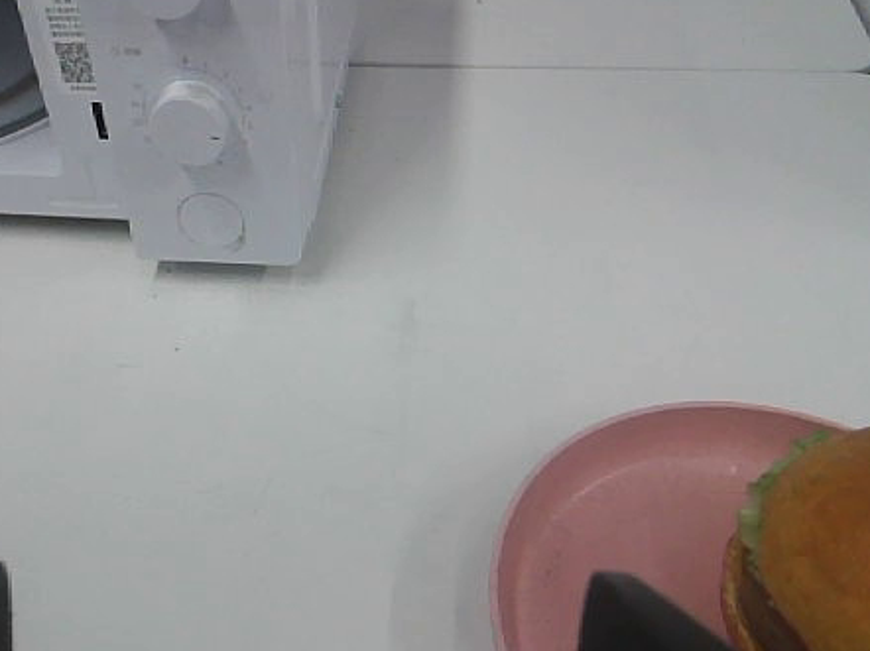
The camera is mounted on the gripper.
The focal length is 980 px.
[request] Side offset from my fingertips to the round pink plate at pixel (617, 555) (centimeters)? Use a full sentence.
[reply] The lateral move that lines the hand up with the round pink plate at pixel (617, 555) is 13.3 cm to the right.
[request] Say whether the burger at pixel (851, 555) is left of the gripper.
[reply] no
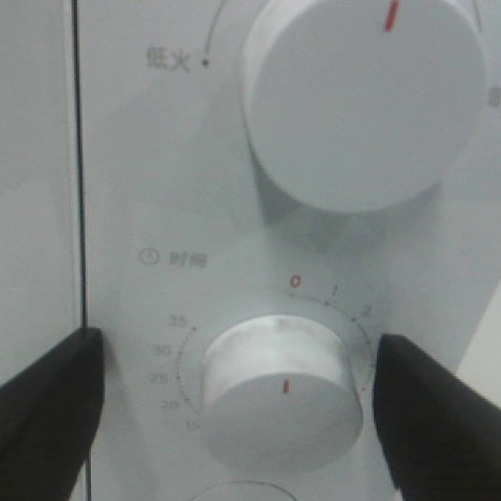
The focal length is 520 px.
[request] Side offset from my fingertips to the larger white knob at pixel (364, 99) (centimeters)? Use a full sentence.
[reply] The lateral move that lines the hand up with the larger white knob at pixel (364, 99) is 1.7 cm to the right.
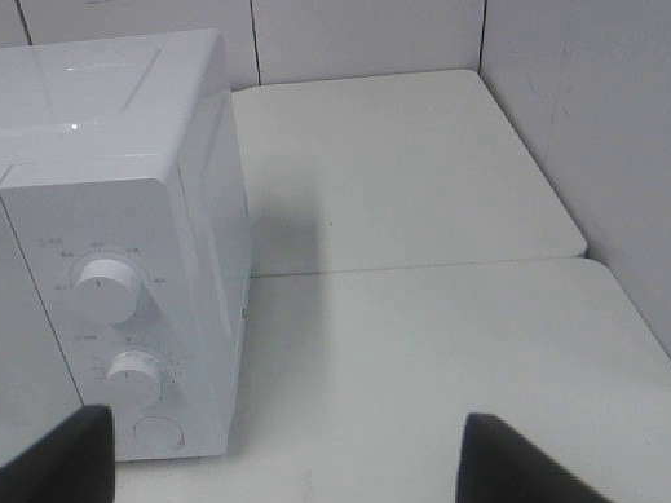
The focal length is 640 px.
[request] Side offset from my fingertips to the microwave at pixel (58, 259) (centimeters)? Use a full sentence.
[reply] The lateral move that lines the hand up with the microwave at pixel (58, 259) is 13.0 cm to the left.
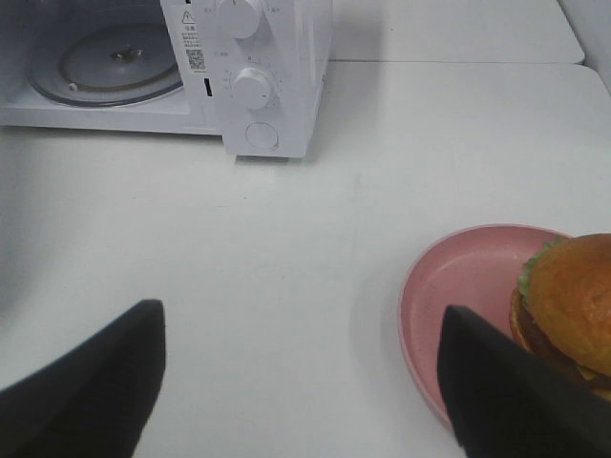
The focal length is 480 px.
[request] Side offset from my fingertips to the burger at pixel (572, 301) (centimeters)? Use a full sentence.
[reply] The lateral move that lines the hand up with the burger at pixel (572, 301) is 16.7 cm to the right.
